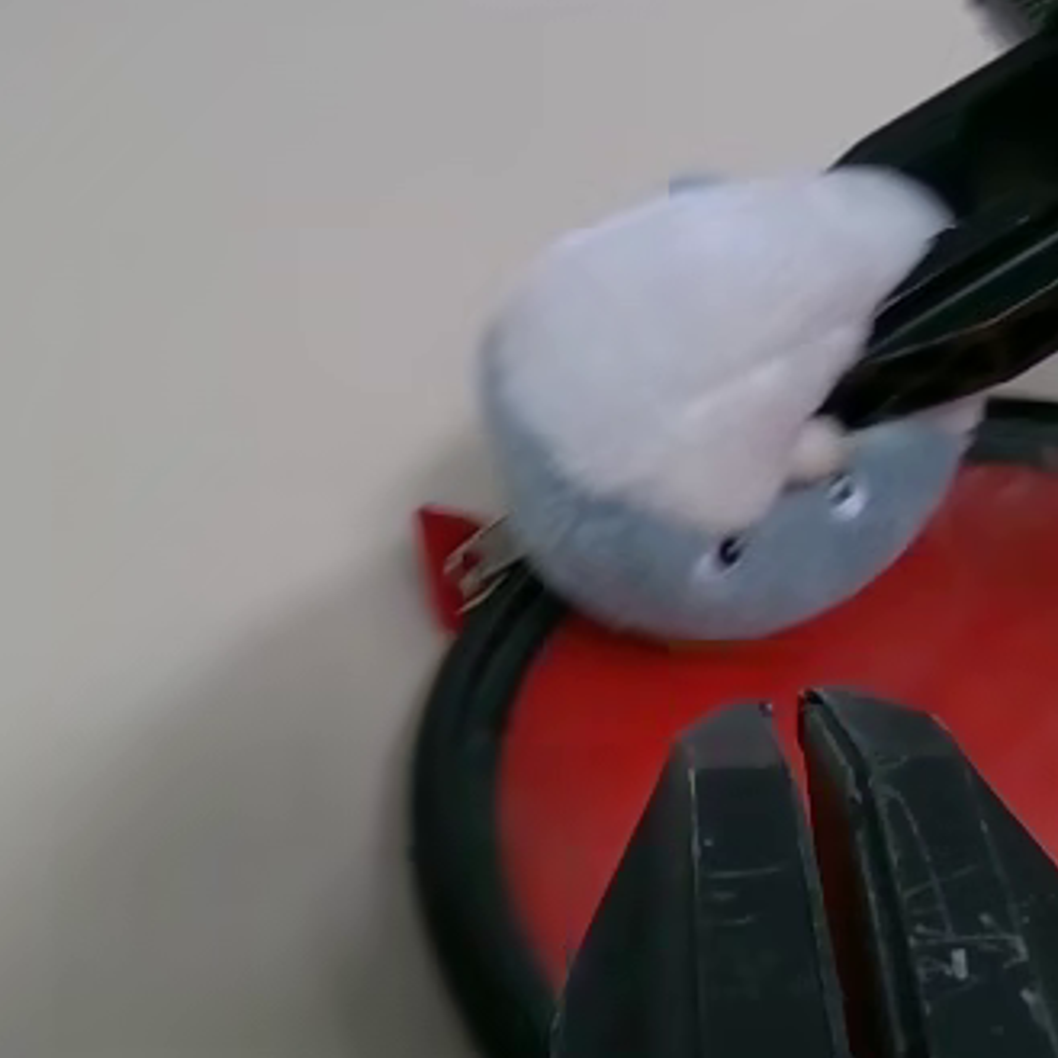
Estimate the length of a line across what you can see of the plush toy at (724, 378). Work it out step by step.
Physical span ~ 6.9 cm
Opposite edges: (695, 183), (764, 634)
Span in the image = sqrt((764 - 695)**2 + (634 - 183)**2) = 456 px
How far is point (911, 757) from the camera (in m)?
0.082
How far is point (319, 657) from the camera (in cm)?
21.8
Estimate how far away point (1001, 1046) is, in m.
0.061
